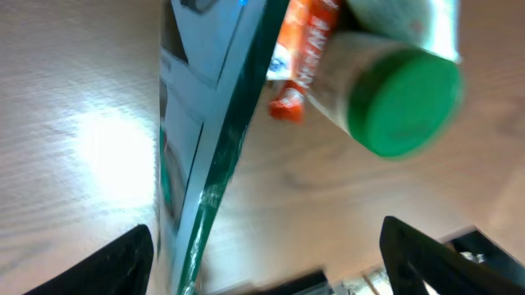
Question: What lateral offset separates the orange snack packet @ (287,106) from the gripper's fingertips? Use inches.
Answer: right: 0.8

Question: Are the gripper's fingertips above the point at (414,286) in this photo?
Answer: yes

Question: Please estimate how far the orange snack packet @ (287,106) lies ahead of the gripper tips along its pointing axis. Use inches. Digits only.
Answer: 5.4

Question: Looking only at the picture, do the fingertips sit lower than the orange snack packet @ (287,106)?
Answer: yes

